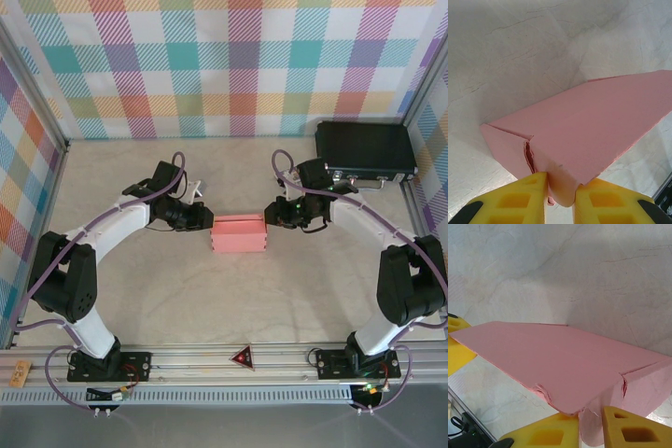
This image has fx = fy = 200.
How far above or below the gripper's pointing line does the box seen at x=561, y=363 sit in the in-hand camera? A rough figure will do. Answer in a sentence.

On the wrist cam picture, the box seen at x=561, y=363 is away from where the fingers aim, vertically, by 10 mm up.

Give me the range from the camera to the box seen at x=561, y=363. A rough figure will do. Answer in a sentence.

The camera sees the box seen at x=561, y=363 at a depth of 117 mm.

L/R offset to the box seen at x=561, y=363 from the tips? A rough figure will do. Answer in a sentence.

Centering the tool tip on the box seen at x=561, y=363 calls for a sideways translation of 18 mm to the left.

